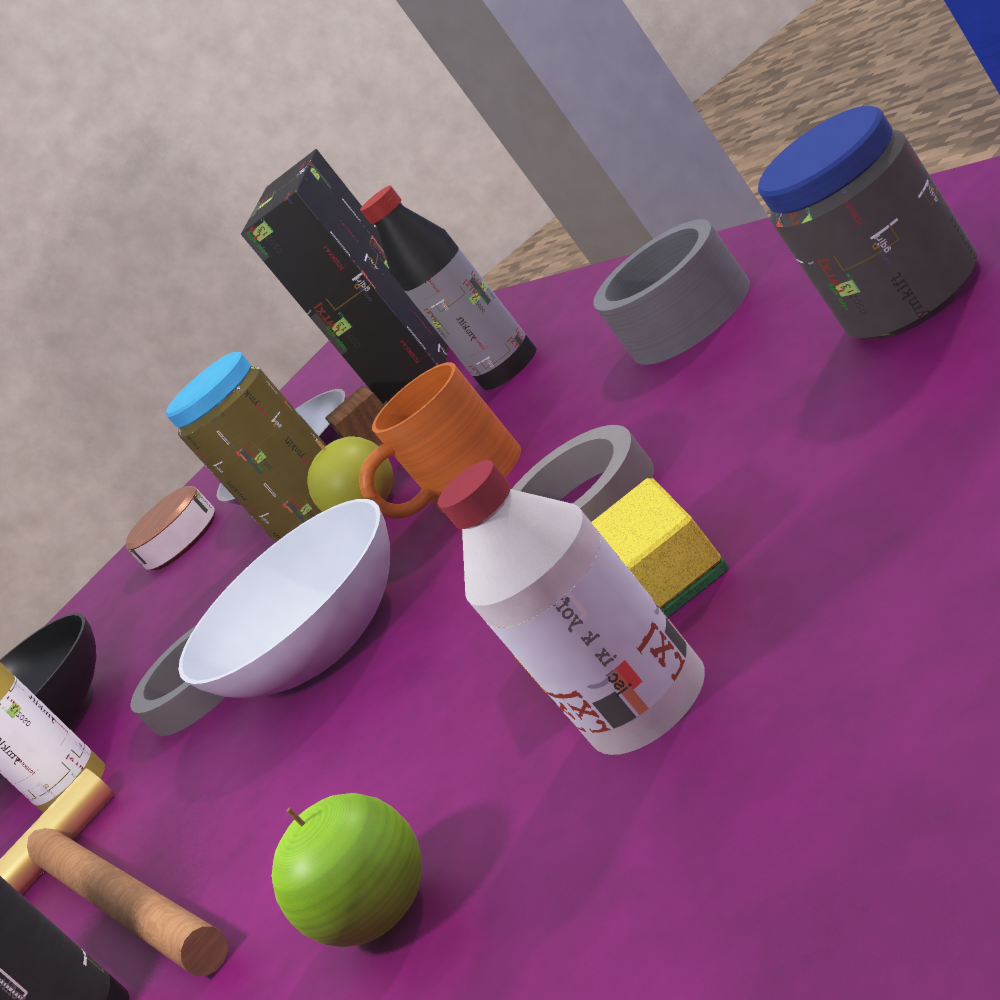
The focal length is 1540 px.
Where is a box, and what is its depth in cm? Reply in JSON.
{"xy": [342, 276], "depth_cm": 127.6}
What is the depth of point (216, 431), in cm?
118.3
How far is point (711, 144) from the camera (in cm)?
254.0
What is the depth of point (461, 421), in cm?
102.9
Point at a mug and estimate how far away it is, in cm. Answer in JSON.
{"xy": [436, 437], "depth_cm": 102.6}
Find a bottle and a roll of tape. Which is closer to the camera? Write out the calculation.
Bottle: pixel (571, 612), depth ≈ 65.7 cm
Roll of tape: pixel (675, 297), depth ≈ 100.0 cm
Depths: 65.7 < 100.0
Answer: bottle
